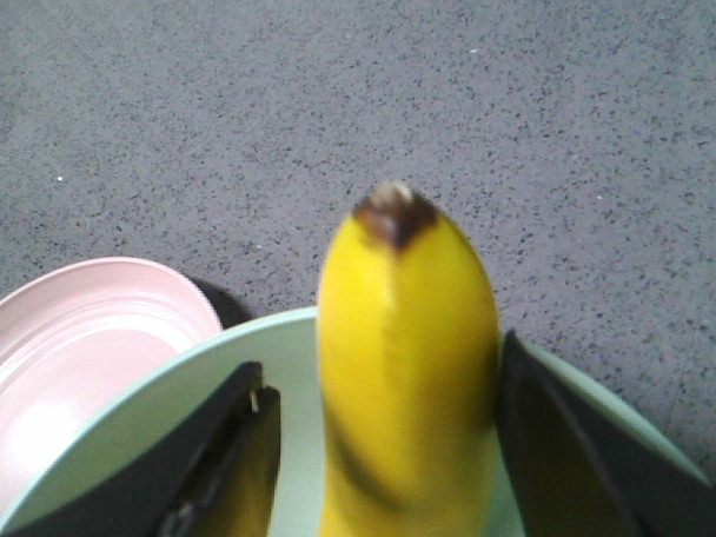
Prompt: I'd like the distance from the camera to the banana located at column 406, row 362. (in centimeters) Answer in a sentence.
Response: In this image, the depth of the banana located at column 406, row 362 is roughly 10.7 cm.

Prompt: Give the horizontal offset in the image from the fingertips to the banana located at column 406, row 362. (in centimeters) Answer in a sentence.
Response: Compared with the fingertips, the banana located at column 406, row 362 sits off to the side by 0.3 cm right.

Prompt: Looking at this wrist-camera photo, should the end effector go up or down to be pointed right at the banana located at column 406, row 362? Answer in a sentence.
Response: In this camera frame, the fingers aim at the banana located at column 406, row 362 once they move up.

